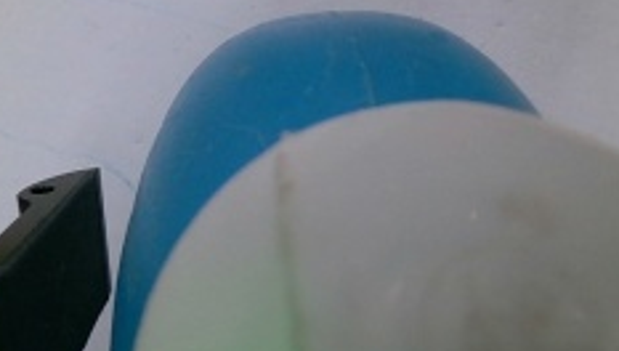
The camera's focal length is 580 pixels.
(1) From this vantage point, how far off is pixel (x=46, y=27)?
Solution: 245 millimetres.
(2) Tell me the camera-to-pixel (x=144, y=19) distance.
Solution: 248 millimetres.
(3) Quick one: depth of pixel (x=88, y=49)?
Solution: 243 millimetres.
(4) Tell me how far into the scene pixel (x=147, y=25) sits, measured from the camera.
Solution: 247 millimetres.
